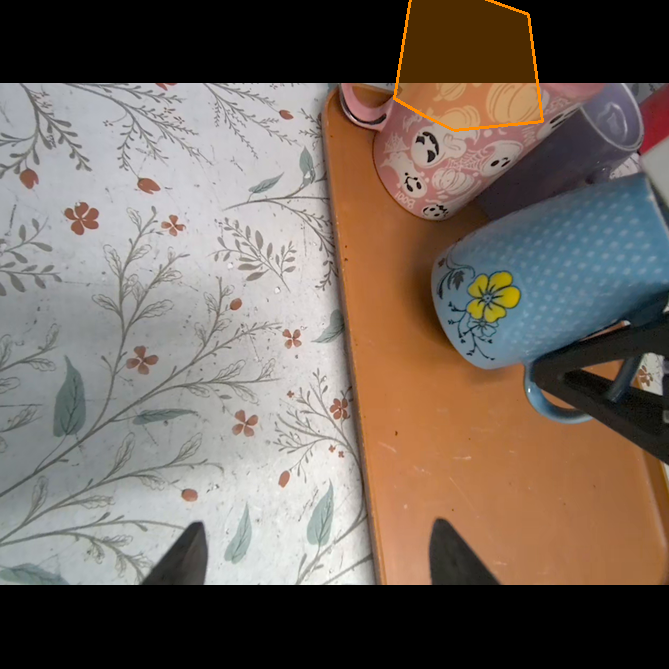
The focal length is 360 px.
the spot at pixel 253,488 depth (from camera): 7.5 inches
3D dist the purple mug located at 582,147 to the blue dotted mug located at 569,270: 4.8 inches
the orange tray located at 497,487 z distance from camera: 9.8 inches
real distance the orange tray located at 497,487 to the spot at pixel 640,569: 5.7 inches
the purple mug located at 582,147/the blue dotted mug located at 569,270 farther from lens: the purple mug
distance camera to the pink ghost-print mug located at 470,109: 7.9 inches
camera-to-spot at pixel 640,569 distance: 11.1 inches
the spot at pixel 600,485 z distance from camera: 11.3 inches
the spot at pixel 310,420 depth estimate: 8.3 inches
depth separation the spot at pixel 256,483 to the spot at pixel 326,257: 2.0 inches
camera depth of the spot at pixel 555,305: 7.2 inches
